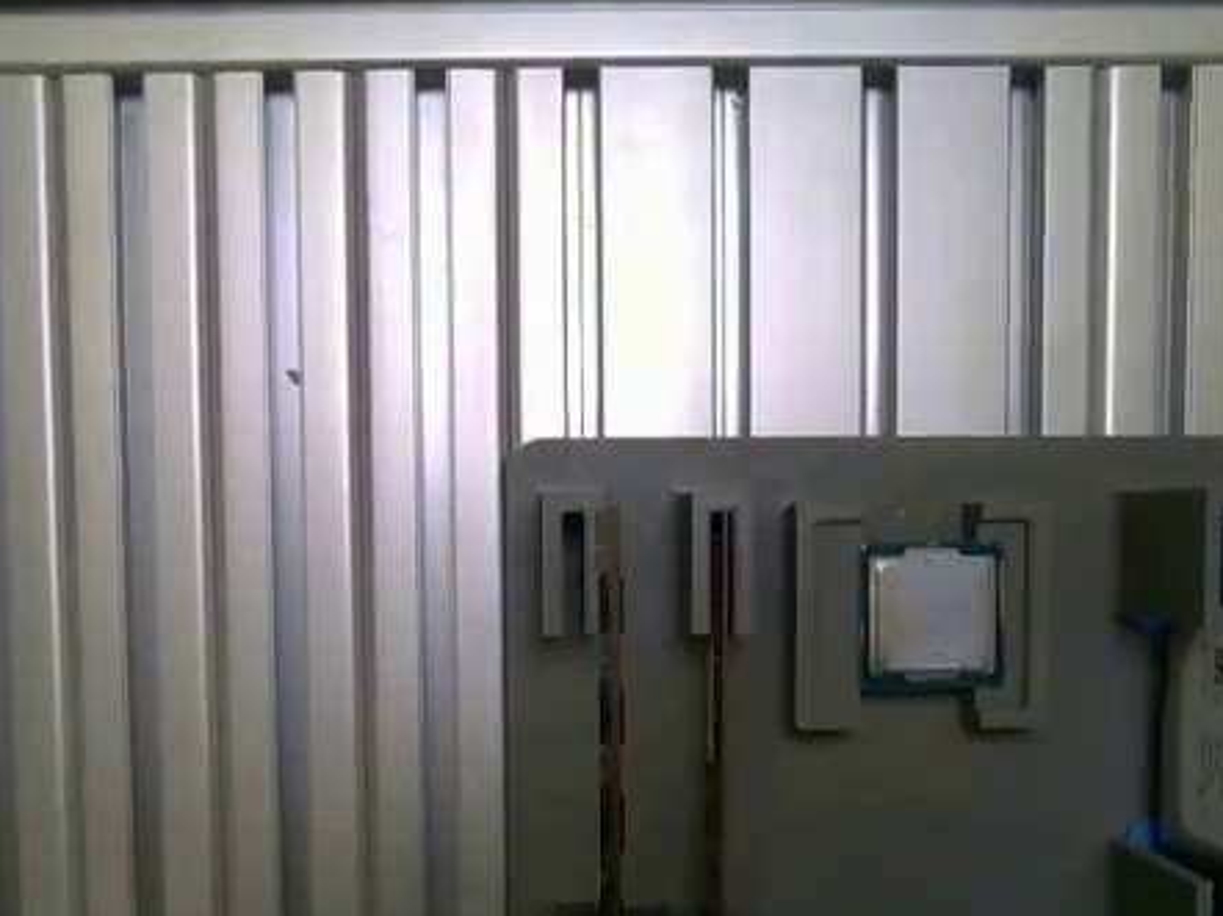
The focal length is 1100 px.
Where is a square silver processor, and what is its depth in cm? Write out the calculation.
Location: (931, 596)
Endpoints: (933, 546), (933, 684)
Apparent size = 684 − 546 = 138 px
True size ≈ 3.5 cm
Distance from the camera = focal length × true size / apparent size = 1100 × 3.5 / 138 = 27.9 cm
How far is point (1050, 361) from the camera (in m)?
0.289
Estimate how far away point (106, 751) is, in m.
0.294
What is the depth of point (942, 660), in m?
0.275
